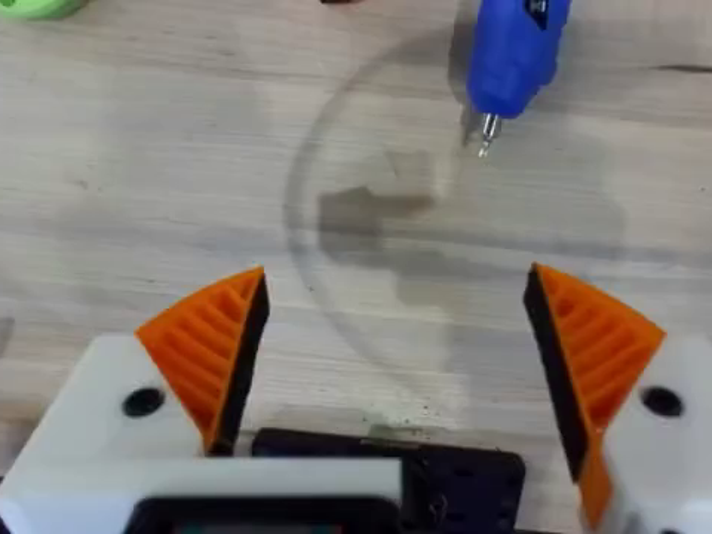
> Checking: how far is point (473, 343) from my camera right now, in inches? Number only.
14.7
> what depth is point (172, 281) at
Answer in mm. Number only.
378
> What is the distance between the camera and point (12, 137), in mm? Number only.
355
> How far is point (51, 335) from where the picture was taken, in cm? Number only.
39.9
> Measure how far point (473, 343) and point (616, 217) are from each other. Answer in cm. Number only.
12.5
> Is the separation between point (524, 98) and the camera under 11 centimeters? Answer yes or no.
No.
